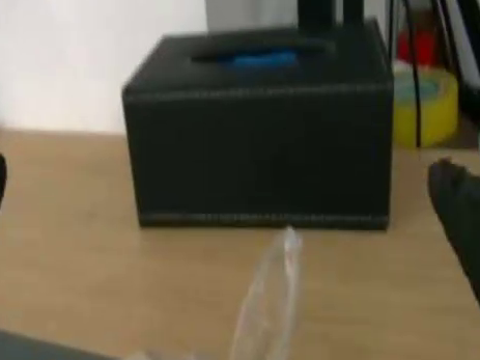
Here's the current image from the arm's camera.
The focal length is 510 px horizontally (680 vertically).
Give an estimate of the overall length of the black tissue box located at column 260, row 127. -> roughly 7.8 inches
